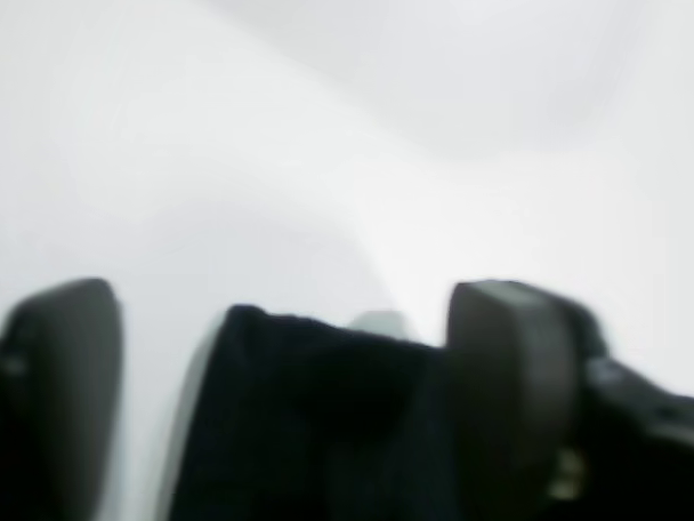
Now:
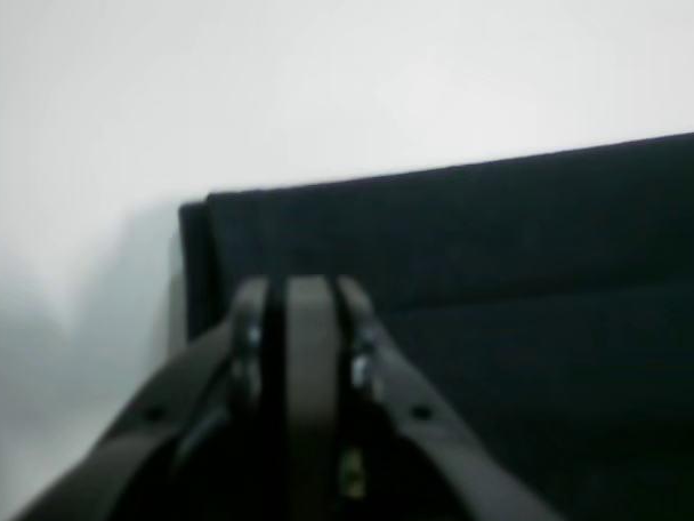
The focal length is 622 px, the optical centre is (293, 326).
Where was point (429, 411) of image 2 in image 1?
on the gripper
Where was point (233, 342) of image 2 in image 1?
on the gripper
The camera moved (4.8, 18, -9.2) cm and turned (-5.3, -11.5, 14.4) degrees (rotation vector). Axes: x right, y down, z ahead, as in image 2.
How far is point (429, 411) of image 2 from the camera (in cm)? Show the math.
In image 1: it moves with the camera, so can't triangulate
Depth ≈ 8.8 cm
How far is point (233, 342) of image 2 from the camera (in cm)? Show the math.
In image 1: it moves with the camera, so can't triangulate
Depth ≈ 10.2 cm
